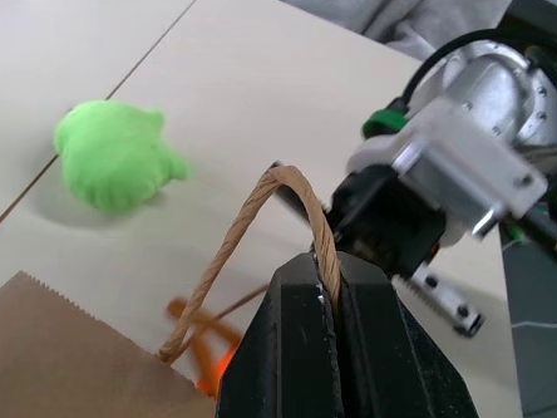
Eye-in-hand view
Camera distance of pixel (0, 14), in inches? 18.0 inches.
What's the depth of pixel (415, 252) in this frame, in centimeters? 20.7 centimeters, roughly.
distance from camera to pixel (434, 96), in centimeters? Close to 26.1 centimeters.
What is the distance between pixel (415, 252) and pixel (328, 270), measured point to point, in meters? Roughly 0.137 meters in a straight line.
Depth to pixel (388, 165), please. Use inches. Approximately 8.2 inches.
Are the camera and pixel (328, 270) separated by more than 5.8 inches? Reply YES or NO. NO
